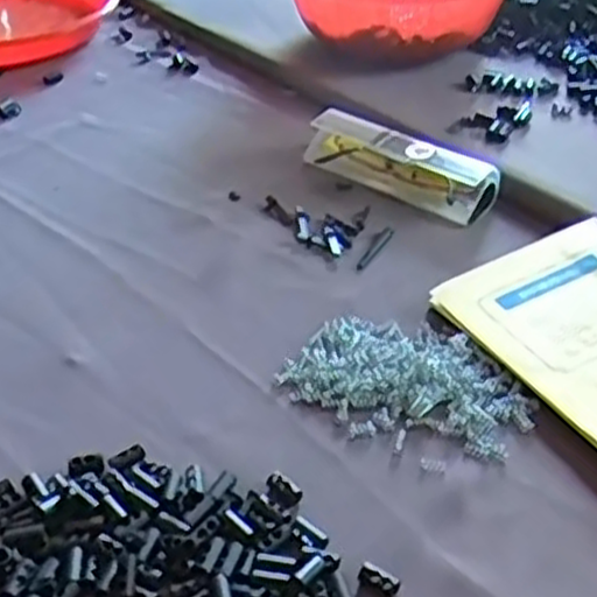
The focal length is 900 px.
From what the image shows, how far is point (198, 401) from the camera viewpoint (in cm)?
51.1

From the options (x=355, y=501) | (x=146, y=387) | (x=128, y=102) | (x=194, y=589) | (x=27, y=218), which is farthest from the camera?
(x=128, y=102)

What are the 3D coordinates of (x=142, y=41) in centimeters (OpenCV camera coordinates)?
(-16.5, -27.2, 94.8)

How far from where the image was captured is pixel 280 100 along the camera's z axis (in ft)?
2.693

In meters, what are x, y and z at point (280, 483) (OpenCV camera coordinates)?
(-0.009, 0.093, 0.453)

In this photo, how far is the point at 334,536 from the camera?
0.426 metres

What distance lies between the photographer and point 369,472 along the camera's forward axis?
46.4cm

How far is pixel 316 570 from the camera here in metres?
0.408

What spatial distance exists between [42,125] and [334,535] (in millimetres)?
515

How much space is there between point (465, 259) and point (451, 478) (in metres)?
0.203

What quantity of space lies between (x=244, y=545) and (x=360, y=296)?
211mm

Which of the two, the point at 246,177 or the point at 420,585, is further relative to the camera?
the point at 246,177

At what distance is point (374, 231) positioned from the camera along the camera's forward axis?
648mm

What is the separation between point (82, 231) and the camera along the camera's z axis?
65.4cm

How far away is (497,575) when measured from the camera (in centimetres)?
41.1

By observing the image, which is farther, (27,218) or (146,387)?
(27,218)

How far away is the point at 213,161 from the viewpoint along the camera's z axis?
0.728m

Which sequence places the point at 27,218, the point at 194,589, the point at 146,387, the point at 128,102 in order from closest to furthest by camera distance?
1. the point at 194,589
2. the point at 146,387
3. the point at 27,218
4. the point at 128,102

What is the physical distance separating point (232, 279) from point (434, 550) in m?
0.252

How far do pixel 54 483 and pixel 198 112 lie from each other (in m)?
0.433

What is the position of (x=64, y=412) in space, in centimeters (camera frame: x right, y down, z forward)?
(-12.9, 6.3, 50.4)

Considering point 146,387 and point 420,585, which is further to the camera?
point 146,387

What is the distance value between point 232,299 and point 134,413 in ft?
0.383
